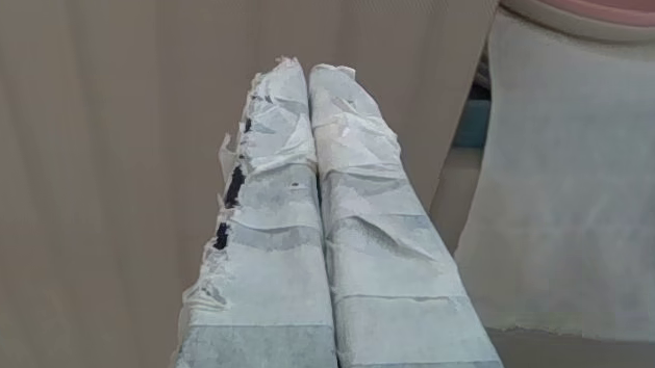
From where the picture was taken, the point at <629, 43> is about 0.434 m away.
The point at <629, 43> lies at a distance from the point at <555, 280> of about 0.175 m.
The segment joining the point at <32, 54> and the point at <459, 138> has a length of 0.257 m.
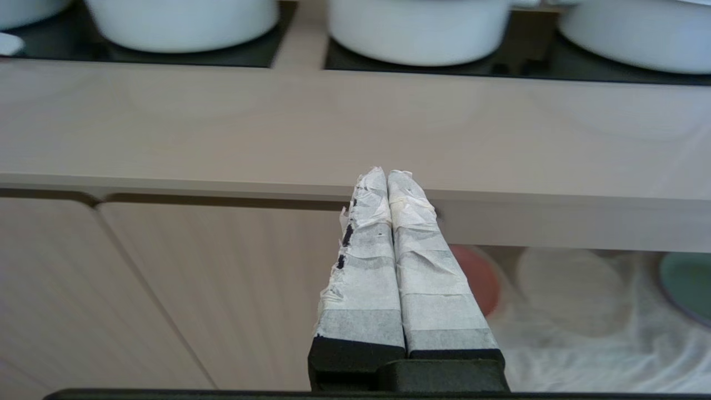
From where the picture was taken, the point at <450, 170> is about 0.406 m away.
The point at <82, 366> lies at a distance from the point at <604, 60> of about 1.141 m.
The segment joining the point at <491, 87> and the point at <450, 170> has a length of 0.221 m.
